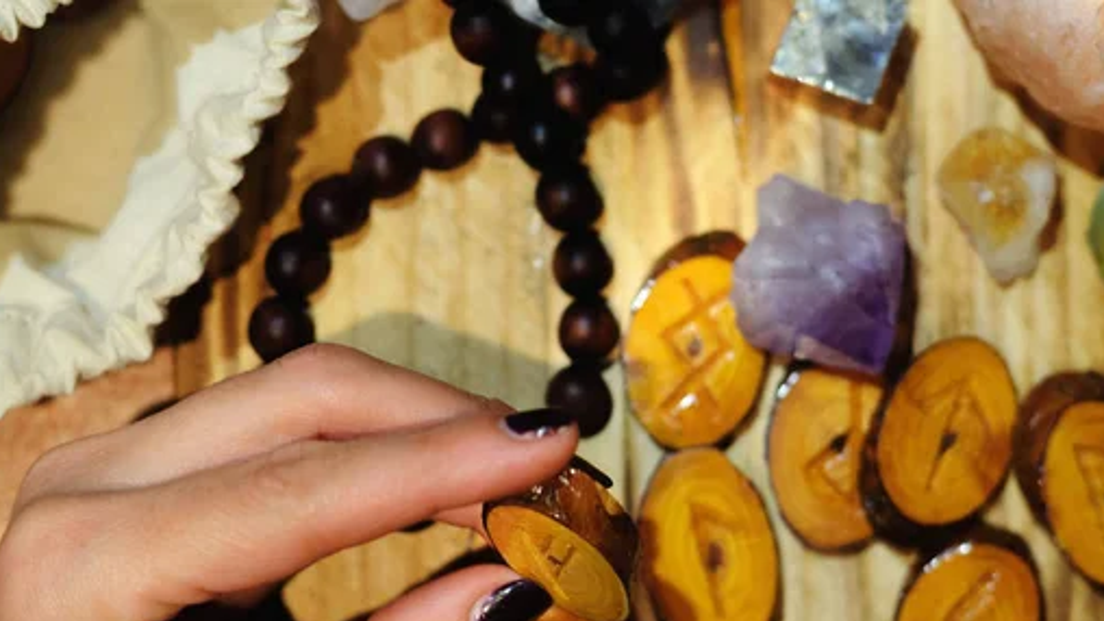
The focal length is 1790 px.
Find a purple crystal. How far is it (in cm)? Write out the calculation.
Pixel: (820, 279)
Endpoints: (776, 176), (861, 370)
Size in the image = √((861 - 776)² + (370 - 176)²) = 212 px
Real size ≈ 3.0 cm
Distance from the camera = focal length × real size / size in the image = 1790 × 3.0 / 212 = 25.3 cm
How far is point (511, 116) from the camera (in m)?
0.258
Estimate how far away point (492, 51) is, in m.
0.255
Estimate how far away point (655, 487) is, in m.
0.258
